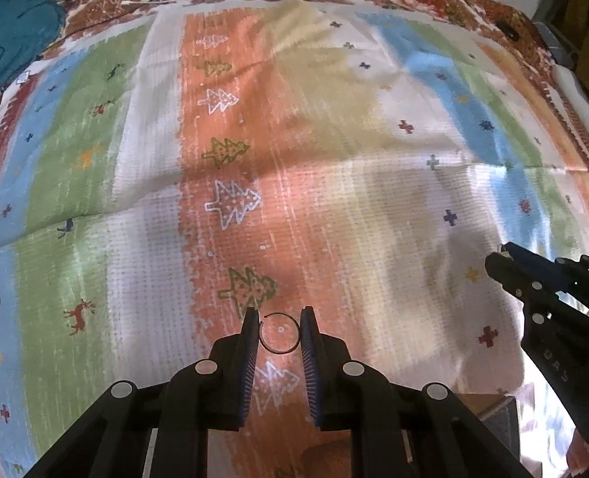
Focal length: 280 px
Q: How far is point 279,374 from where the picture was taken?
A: approx. 6.7 inches
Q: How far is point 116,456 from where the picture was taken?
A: approx. 1.4 inches
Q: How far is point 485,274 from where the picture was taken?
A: approx. 8.2 inches
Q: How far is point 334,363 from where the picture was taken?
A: approx. 3.2 inches
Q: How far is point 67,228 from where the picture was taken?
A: approx. 6.9 inches
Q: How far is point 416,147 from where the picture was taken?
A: approx. 9.8 inches
